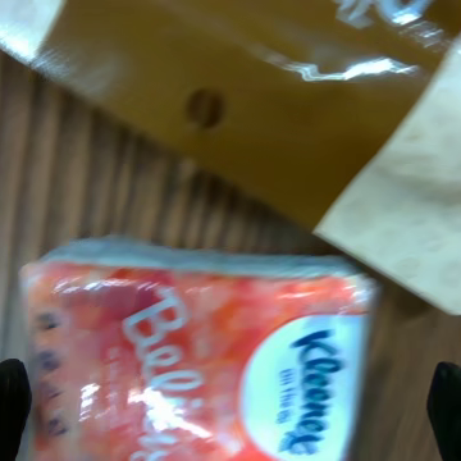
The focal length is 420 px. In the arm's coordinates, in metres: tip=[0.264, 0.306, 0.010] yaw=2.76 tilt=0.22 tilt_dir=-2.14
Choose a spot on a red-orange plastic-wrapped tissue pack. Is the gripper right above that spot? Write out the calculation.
Red-orange plastic-wrapped tissue pack: at (200, 345)
Where the gripper would land: (228, 381)
Gap right in the picture ~ -0.006 m
Gap up in the picture ~ 0.013 m
Picture right, in the arm's axes = (cos(yaw), sin(yaw)) = (cos(2.76), sin(2.76)) = (-0.928, 0.372)
Picture up, in the arm's axes = (-sin(yaw), cos(yaw)) = (-0.372, -0.928)
Move = gap right * picture right + gap up * picture up = -0.006 * (-0.928, 0.372) + 0.013 * (-0.372, -0.928) = (0.001, -0.014) m
Goal = tip + move = (0.264, 0.306) + (0.001, -0.014) = (0.265, 0.292) m
Distance to move = sqrt(0.001**2 + (-0.014)**2) = 0.014 m
Lined up (within 0.02 m)? 0.014 < 0.02, so yes
